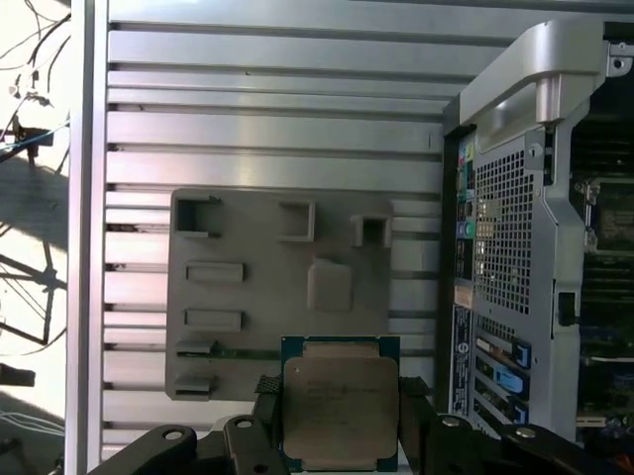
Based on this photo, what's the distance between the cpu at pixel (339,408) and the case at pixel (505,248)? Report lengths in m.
0.204
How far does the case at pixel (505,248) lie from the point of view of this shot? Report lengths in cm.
28.6
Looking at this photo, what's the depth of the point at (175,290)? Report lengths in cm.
37.8
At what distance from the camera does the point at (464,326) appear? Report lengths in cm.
37.6
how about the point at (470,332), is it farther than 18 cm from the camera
Yes.
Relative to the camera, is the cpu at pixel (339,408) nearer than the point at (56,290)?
Yes.
